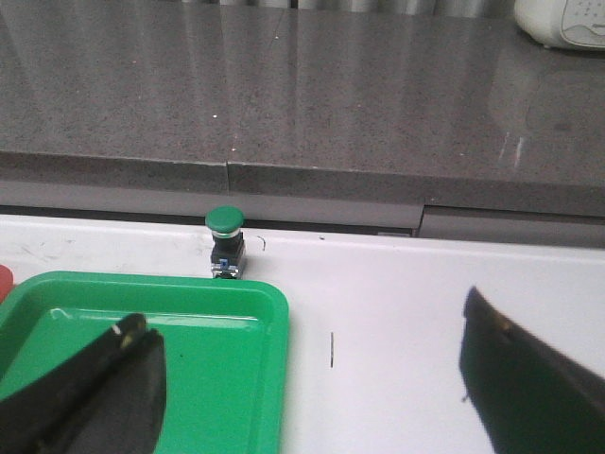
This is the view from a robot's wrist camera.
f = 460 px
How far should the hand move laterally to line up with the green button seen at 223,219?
The arm's lateral step to align the jaws with the green button seen at 223,219 is 8.1 cm left.
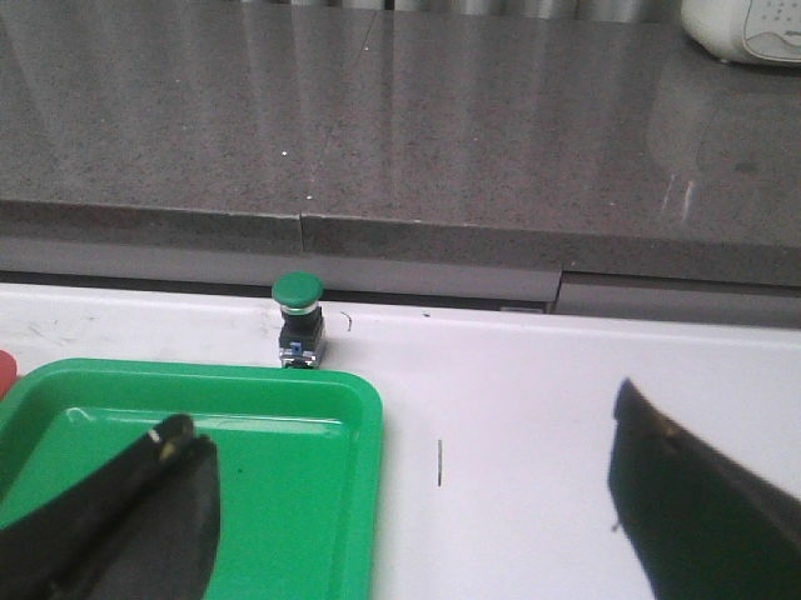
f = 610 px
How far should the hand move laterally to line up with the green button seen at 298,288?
The arm's lateral step to align the jaws with the green button seen at 298,288 is 8.0 cm left.
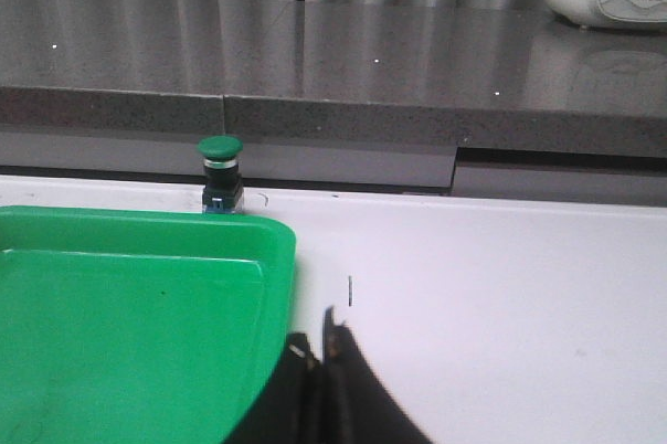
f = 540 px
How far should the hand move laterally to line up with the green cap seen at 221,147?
The arm's lateral step to align the jaws with the green cap seen at 221,147 is 7.9 cm left.
